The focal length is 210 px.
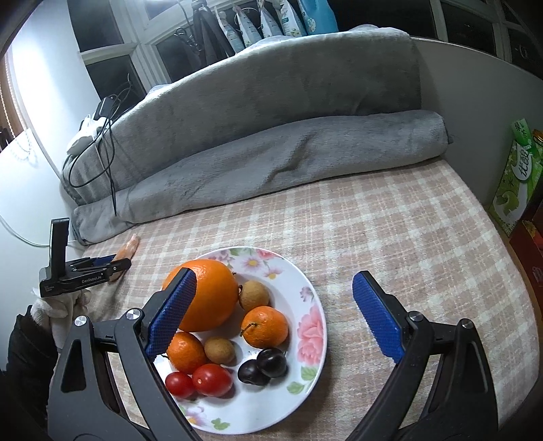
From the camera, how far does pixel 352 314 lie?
0.156 m

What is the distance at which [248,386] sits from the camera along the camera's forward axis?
4.95 inches

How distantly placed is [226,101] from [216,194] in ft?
0.463

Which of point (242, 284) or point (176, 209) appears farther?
point (176, 209)

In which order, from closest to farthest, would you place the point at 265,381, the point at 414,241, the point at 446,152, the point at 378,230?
the point at 265,381 → the point at 414,241 → the point at 378,230 → the point at 446,152

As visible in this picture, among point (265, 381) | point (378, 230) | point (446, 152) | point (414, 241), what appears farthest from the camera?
point (446, 152)

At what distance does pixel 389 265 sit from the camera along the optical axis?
6.85 inches

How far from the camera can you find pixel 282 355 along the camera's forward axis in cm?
12.3

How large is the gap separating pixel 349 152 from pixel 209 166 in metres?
0.204

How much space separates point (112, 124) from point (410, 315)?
0.470 m

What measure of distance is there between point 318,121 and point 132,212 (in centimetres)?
36.8

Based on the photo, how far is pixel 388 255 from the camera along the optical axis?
182 mm

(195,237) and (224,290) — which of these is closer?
(224,290)

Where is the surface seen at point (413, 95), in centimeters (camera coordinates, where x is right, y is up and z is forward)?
(21.5, 18.2, 22.7)

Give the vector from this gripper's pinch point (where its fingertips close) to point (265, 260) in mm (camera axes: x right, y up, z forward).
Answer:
(-8, -6, 62)

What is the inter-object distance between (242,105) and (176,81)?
0.951 meters

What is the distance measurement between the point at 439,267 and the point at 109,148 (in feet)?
1.746

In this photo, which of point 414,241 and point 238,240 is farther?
point 238,240

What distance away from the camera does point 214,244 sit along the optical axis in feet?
0.873

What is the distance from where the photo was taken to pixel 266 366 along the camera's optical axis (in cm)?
11.7

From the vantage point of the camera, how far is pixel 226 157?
299 millimetres

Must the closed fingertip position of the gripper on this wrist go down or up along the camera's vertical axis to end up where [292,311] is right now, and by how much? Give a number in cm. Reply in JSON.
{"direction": "down", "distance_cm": 4.2}

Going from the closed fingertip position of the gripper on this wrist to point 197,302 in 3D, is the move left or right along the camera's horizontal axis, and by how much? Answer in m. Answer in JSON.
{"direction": "left", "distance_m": 0.059}

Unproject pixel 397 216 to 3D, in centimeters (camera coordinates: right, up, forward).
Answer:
(14.2, -0.3, 20.9)

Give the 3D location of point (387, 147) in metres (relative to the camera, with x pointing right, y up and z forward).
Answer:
(0.154, 0.089, 0.241)

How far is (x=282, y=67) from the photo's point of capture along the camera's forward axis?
0.748 ft

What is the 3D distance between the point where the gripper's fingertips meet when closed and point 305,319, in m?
0.051
